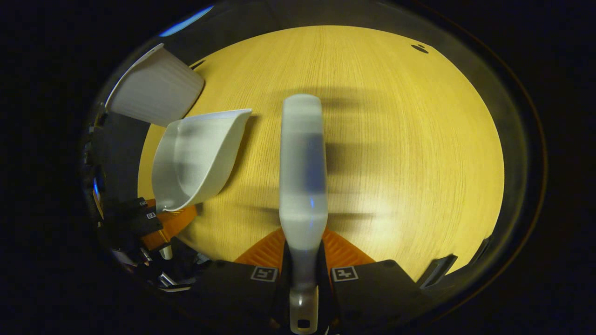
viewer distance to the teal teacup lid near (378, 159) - Not found.
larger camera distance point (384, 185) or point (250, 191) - Point (250, 191).
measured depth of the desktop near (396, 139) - 148 millimetres.
